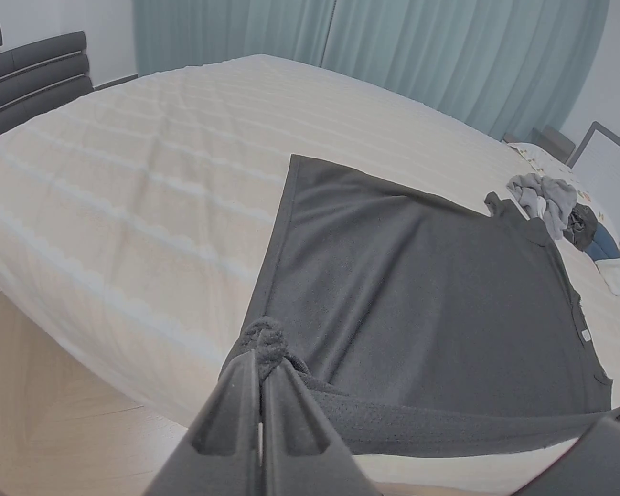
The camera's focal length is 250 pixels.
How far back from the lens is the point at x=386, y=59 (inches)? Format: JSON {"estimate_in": 50.9}
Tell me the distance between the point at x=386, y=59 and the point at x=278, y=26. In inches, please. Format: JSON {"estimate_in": 29.1}
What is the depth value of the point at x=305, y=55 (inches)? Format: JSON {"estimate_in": 53.7}
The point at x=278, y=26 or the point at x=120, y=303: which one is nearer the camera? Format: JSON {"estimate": "point at x=120, y=303"}
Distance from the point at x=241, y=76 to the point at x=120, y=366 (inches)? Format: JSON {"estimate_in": 32.6}
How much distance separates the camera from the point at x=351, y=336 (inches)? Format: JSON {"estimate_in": 7.8}
